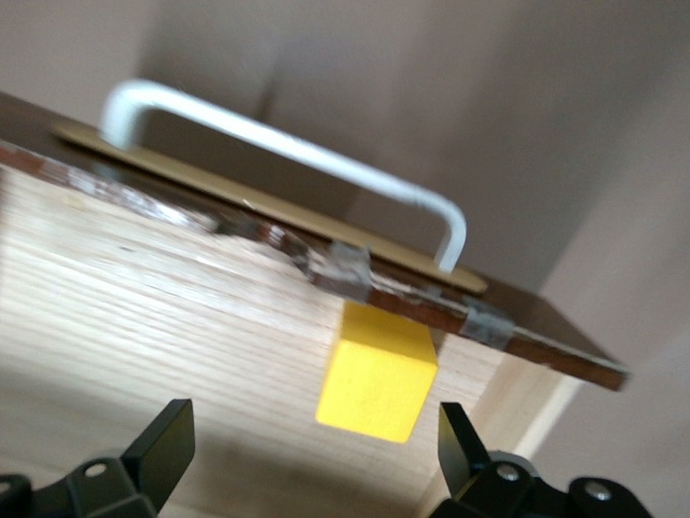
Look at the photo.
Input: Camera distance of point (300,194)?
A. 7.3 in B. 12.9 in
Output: B
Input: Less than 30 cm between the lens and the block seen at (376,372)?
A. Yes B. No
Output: A
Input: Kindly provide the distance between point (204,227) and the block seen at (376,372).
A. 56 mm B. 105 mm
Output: B
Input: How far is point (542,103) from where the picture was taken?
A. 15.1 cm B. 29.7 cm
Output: B
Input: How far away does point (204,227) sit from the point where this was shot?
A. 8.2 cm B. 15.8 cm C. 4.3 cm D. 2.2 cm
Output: B
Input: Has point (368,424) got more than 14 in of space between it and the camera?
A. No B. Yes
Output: A
